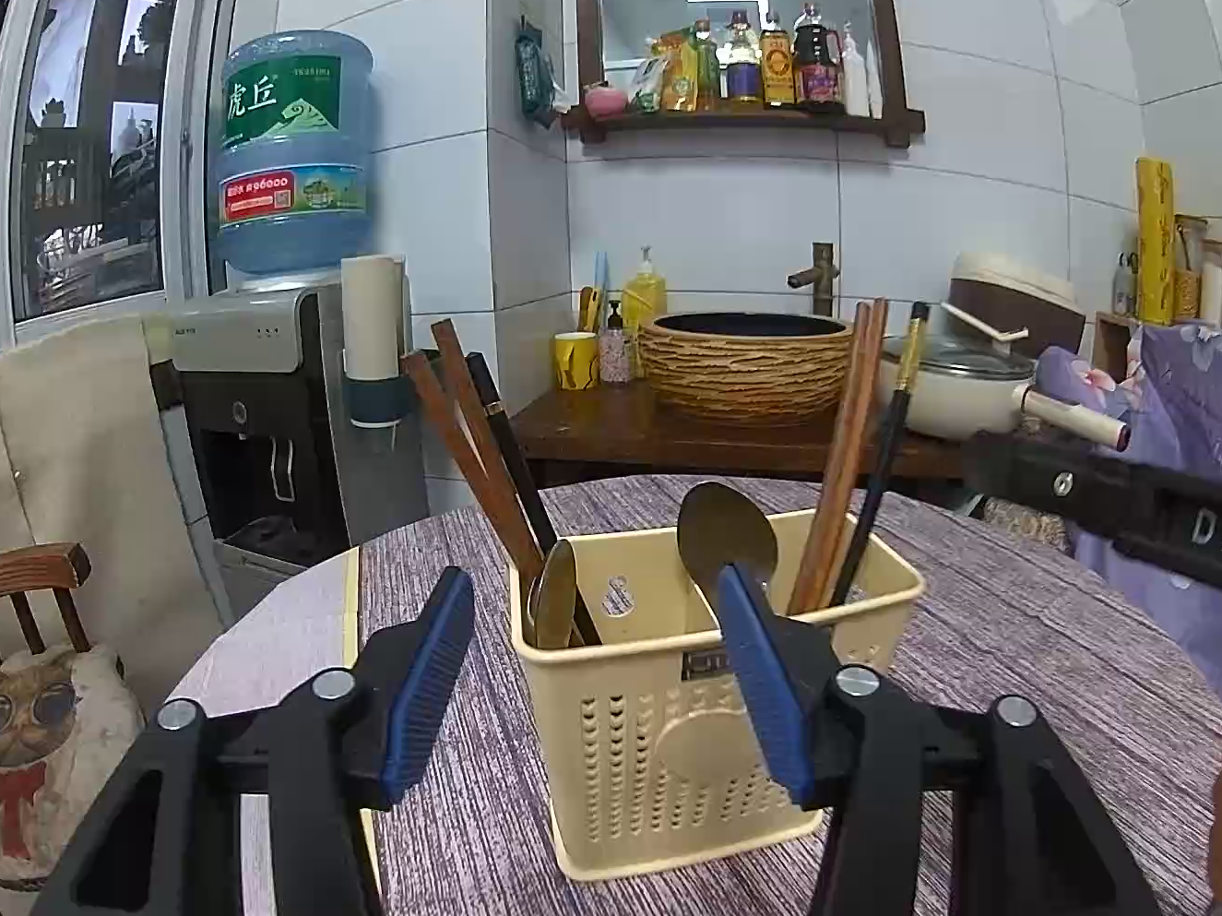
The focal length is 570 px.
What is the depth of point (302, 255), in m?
0.739
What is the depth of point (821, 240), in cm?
107.5
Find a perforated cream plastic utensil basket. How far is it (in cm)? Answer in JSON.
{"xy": [657, 777], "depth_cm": 17.8}
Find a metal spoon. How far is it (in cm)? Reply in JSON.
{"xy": [718, 527], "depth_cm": 20.5}
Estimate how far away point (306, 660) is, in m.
0.341
